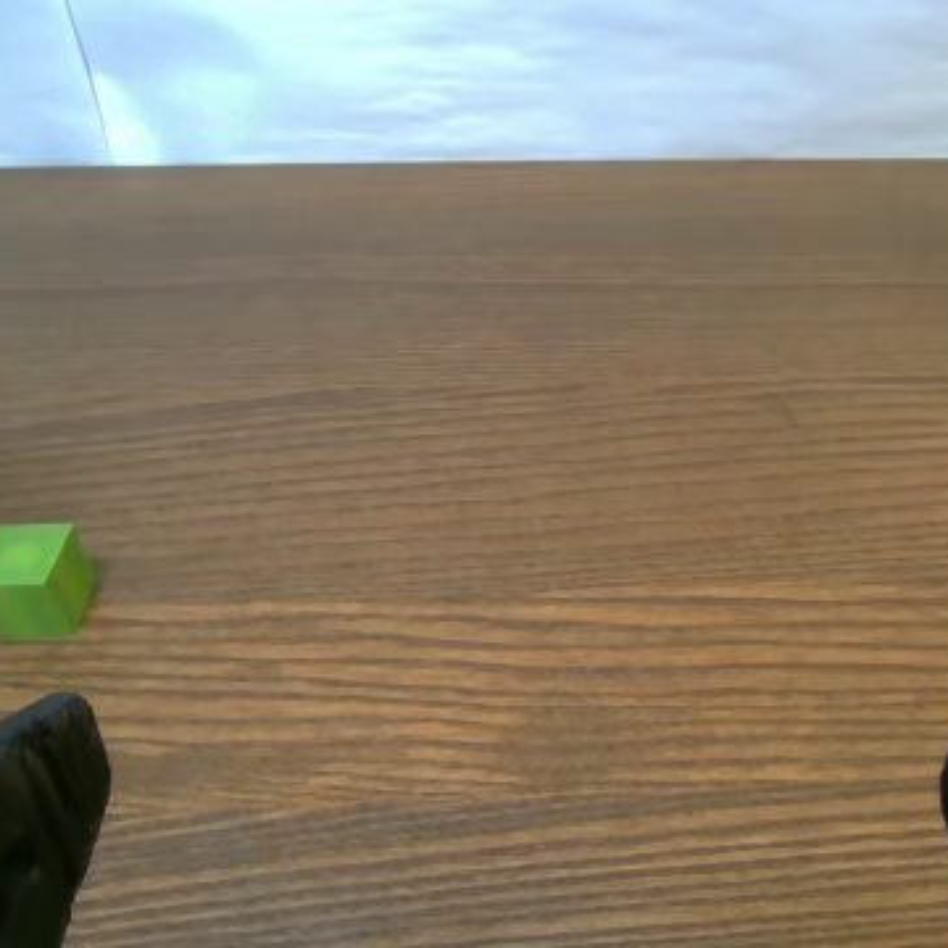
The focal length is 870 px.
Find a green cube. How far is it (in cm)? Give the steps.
Pixel: (30, 580)
Endpoints: (26, 525), (26, 638)
Span in pixels = 638 - 525 = 113 px
Actual span ≈ 3.7 cm
Depth = focal length · actual span / span in pixels = 870 · 3.7 / 113 = 28.5 cm
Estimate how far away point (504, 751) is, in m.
0.248
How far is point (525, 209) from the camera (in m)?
0.526
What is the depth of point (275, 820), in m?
0.231
